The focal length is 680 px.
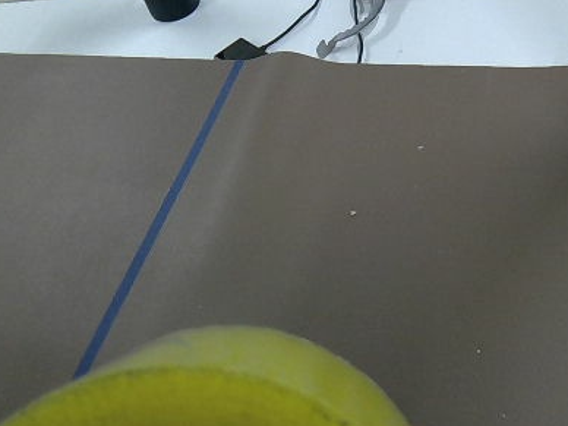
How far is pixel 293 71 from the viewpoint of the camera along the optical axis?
632 millimetres

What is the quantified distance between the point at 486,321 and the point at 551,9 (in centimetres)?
47.7

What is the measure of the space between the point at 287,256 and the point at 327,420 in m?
0.407

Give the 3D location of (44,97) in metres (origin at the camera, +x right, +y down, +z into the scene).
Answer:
(-0.238, -0.116, 0.708)

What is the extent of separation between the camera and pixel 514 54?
719 mm

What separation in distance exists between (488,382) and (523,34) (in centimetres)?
47.4

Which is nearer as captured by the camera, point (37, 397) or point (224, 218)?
point (37, 397)

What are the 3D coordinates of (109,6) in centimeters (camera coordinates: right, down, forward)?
(-24.5, -29.2, 98.8)

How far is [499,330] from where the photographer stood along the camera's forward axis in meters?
0.421

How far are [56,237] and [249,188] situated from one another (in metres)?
0.165

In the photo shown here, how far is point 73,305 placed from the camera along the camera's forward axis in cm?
53.0

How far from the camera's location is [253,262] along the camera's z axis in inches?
20.02

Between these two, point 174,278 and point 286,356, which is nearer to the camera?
point 286,356

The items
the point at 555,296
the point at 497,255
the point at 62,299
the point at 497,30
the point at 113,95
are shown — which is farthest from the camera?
the point at 497,30

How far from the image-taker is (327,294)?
47.4 cm

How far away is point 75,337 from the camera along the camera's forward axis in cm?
51.0

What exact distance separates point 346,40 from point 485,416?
1.741ft

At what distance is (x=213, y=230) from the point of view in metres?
0.539

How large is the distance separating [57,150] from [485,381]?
44.3cm

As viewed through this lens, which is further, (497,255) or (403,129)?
(403,129)

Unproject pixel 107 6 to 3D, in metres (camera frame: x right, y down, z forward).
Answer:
(-0.247, -0.292, 0.989)

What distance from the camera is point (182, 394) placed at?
9.8cm

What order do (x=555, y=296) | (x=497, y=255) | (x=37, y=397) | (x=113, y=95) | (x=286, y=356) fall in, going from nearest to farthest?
(x=286, y=356) → (x=555, y=296) → (x=497, y=255) → (x=37, y=397) → (x=113, y=95)
